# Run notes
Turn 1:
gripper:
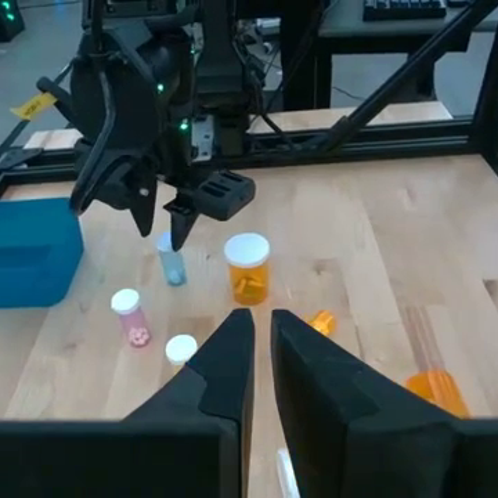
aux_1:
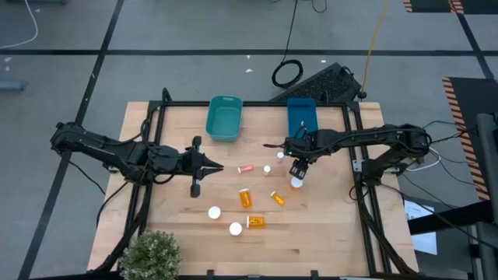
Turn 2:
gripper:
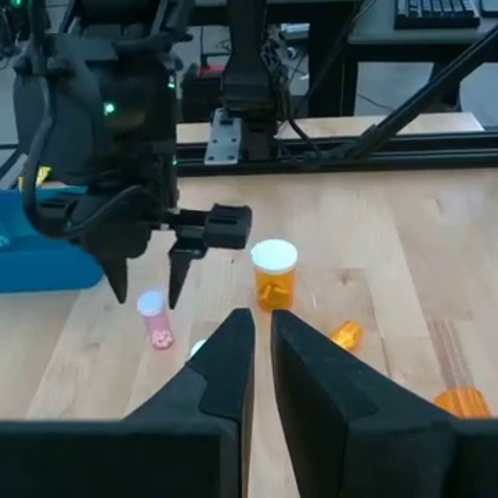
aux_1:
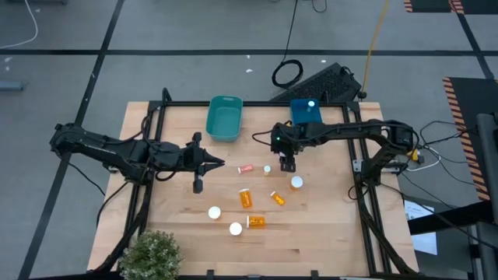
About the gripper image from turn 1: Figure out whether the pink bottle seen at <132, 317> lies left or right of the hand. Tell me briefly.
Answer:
My answer: left.
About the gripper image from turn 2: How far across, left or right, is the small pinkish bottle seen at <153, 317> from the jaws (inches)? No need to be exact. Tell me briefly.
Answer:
3 in left or so.
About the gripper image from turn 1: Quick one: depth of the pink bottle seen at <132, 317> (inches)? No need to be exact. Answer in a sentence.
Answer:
I'd say 16 in.
